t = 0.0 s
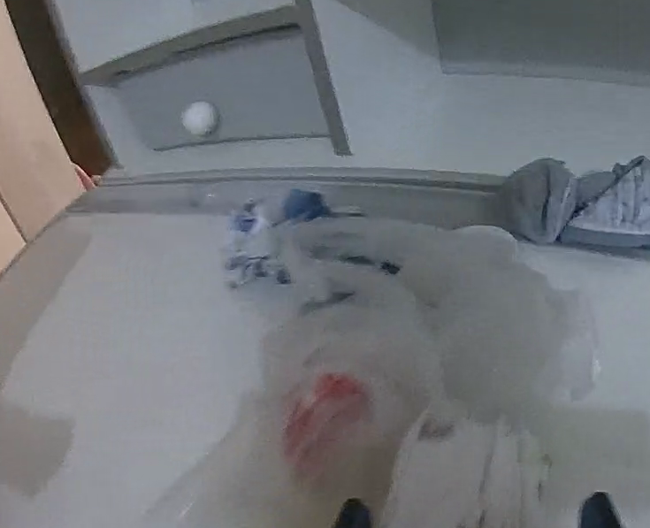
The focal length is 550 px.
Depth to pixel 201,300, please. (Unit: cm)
25.2
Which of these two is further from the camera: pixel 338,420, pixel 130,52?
pixel 130,52
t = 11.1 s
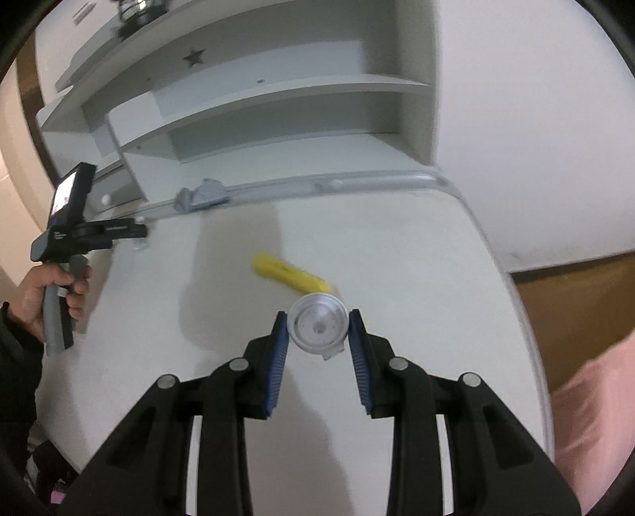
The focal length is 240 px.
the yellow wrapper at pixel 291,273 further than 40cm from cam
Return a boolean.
false
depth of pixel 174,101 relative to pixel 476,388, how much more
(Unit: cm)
27.8
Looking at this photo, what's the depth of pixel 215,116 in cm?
37.4
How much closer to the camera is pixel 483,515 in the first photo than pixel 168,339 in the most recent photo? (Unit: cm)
8.3
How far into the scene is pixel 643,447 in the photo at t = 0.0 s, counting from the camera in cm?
12.6
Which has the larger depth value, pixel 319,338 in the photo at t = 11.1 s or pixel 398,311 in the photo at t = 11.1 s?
pixel 398,311 in the photo at t = 11.1 s
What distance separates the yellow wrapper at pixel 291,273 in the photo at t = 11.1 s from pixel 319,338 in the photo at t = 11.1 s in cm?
9.9
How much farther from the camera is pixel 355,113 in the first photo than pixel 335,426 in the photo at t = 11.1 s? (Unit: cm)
19.6
